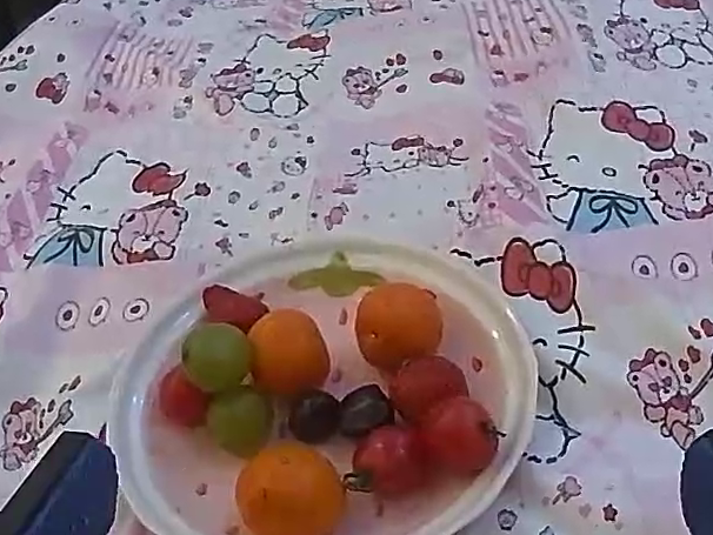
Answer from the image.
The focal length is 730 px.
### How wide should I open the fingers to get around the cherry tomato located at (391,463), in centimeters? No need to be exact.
Around 3 centimeters, I'd say.

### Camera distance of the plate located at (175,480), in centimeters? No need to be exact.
Looks like 31 centimeters.

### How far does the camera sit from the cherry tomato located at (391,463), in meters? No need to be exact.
It's about 0.29 meters away.

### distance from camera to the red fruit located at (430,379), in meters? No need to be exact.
0.32 meters.

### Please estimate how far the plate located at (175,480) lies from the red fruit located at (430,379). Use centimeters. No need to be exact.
Looks like 13 centimeters.

